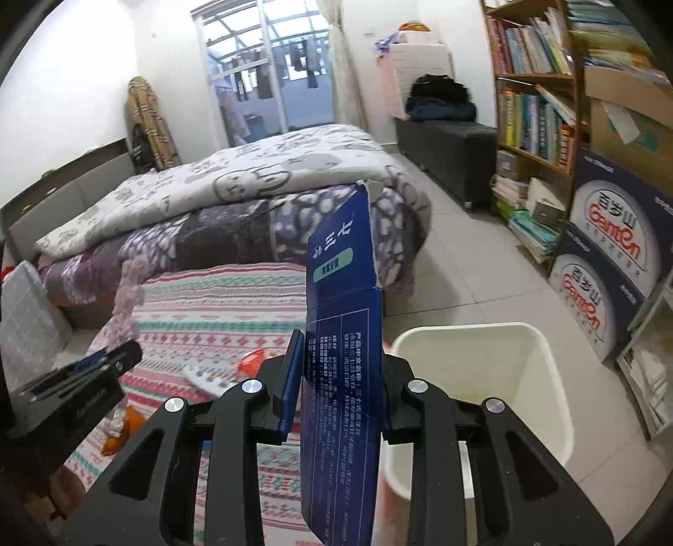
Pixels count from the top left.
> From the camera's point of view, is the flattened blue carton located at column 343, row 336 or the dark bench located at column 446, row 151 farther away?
the dark bench
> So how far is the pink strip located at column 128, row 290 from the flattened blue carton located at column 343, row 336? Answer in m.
approx. 0.20 metres
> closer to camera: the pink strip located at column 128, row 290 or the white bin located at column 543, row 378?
the pink strip
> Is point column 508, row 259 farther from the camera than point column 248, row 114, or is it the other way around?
point column 248, row 114
